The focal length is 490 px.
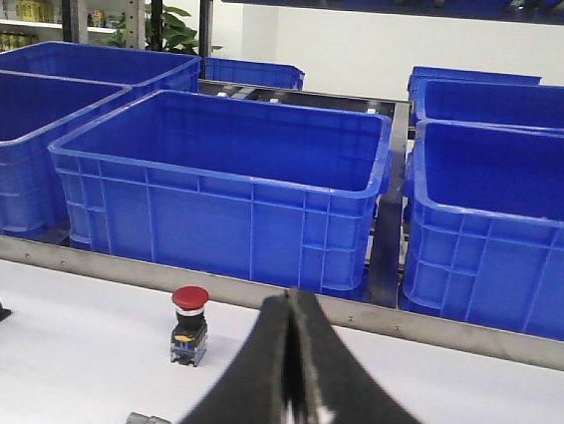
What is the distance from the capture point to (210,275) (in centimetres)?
65.0

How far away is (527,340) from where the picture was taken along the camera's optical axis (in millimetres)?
570

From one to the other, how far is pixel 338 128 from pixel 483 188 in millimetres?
261

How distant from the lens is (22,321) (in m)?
0.58

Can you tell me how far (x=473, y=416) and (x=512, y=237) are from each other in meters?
0.18

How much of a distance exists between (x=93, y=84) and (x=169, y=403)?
64.5cm

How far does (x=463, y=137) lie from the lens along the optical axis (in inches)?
31.24

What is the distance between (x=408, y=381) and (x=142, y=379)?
277 millimetres

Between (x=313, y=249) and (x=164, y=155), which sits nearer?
(x=313, y=249)

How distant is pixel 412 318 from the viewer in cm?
59.7

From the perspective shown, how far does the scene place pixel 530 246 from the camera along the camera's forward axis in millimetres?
528

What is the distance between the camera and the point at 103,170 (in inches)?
24.48

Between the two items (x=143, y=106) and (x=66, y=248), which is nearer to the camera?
(x=66, y=248)

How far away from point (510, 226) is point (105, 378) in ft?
1.47

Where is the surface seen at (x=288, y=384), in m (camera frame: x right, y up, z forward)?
(0.001, -0.031, 0.090)

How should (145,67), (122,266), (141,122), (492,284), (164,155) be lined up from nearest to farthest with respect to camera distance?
(492,284) → (122,266) → (141,122) → (164,155) → (145,67)

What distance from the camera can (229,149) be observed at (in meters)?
0.90

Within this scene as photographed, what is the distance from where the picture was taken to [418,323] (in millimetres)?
597

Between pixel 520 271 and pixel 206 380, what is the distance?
357 millimetres

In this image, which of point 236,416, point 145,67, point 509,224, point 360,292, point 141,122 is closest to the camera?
point 236,416

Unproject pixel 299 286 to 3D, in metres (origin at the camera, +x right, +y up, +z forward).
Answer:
(0.022, -0.096, 0.632)

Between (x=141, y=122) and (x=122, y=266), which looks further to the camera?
(x=141, y=122)

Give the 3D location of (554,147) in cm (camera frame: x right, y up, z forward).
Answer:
(42.3, 10.1, 76.6)
